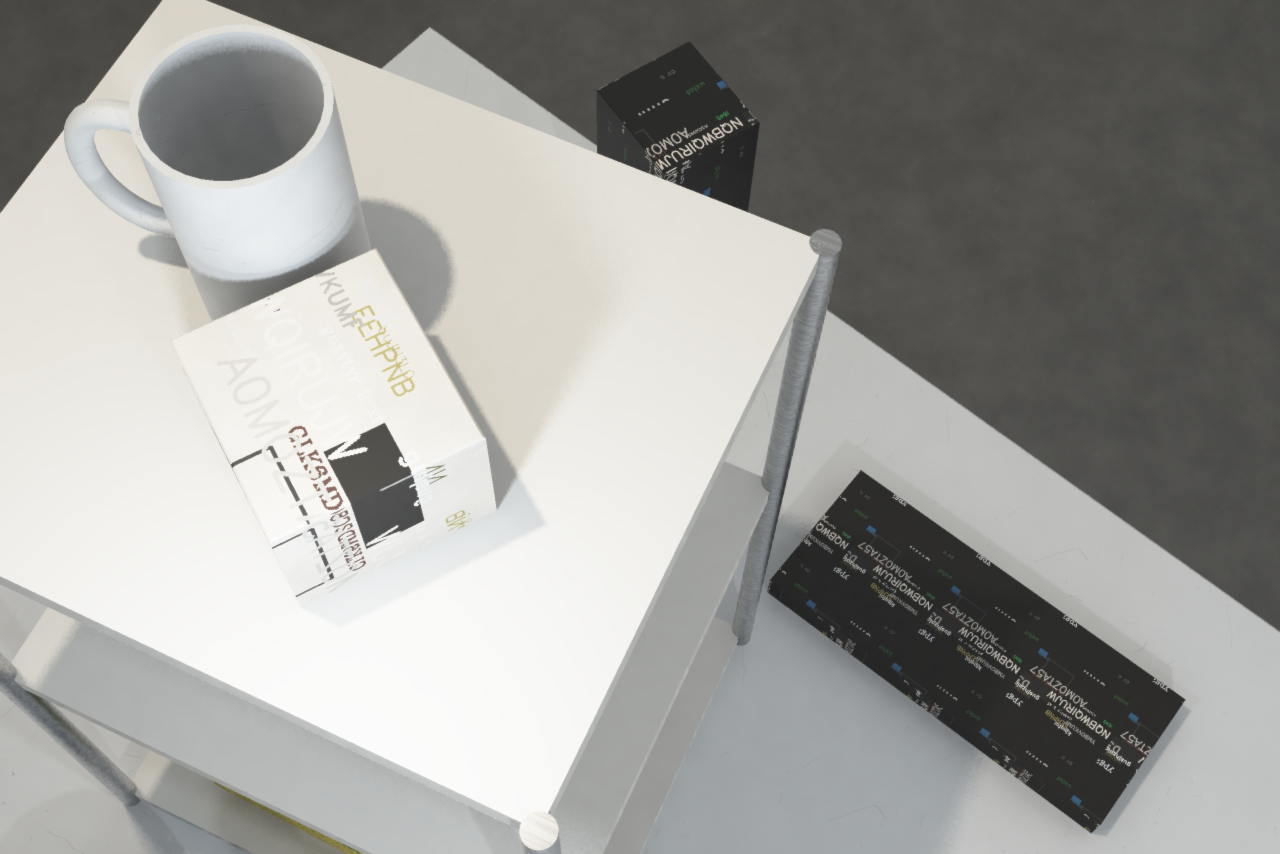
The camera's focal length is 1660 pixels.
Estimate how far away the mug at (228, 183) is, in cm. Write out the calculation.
Real size ≈ 8.8 cm
Edges: (168, 48), (277, 291)
Size in the image = √((277 − 168)² + (291 − 48)²) = 266 px
Distance = focal length × real size / size in the image = 1660 × 8.8 / 266 = 54.9 cm
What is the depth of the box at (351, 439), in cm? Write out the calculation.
Real size ≈ 10.0 cm
Edges: (278, 292), (408, 553)
Size in the image = √((408 − 278)² + (553 − 292)²) = 292 px
Distance = focal length × real size / size in the image = 1660 × 10.0 / 292 = 56.8 cm
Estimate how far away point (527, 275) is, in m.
0.632
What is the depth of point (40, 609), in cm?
105.4
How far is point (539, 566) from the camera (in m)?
0.579
